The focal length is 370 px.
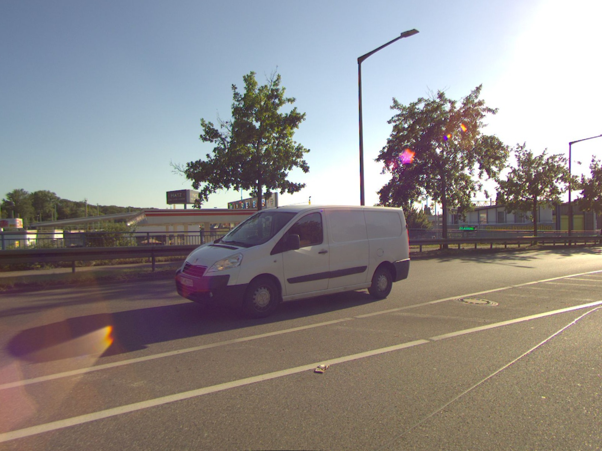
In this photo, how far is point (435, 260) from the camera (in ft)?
52.3

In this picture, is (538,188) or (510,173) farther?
(510,173)

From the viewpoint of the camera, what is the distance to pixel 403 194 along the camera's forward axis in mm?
20238

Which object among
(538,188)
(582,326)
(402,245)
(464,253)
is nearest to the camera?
(582,326)

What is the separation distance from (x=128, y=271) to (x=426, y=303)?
731cm

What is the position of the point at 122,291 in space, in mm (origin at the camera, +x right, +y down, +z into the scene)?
(-3821, 1348, 7747)

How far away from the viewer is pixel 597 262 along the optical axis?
16.8 meters

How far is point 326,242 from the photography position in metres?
6.77

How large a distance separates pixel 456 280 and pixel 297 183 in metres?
6.84

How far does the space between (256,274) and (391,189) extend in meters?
16.0

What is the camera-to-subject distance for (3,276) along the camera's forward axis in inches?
355

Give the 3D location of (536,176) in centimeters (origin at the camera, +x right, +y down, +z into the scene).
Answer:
(1785, -356, 2901)

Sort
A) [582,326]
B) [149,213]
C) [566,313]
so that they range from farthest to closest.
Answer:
[149,213]
[566,313]
[582,326]

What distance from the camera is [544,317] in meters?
6.61

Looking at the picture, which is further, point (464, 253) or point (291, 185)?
point (464, 253)

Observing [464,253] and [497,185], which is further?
[497,185]

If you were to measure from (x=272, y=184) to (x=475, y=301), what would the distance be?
8246 millimetres

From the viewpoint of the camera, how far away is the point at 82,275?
8.54m

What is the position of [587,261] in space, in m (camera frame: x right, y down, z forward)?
(12.90, 1.57, 17.28)

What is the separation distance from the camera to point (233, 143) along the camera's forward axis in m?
12.0

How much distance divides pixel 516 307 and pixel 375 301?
262 cm

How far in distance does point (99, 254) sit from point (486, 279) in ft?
34.3

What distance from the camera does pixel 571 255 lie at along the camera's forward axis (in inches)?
794
